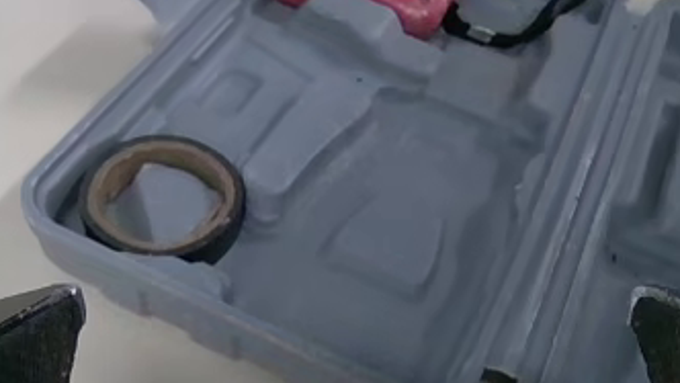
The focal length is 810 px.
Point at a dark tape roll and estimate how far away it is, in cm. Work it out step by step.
Position in the image: (193, 158)
Endpoints: (82, 184), (244, 207)
Span in the image = sqrt((244 - 82)^2 + (207 - 184)^2) = 164 px
Actual span ≈ 4.3 cm
Depth = focal length * actual span / span in the image = 810 * 4.3 / 164 = 21.2 cm
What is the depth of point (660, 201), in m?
0.230
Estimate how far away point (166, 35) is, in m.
0.240
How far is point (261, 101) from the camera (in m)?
0.245
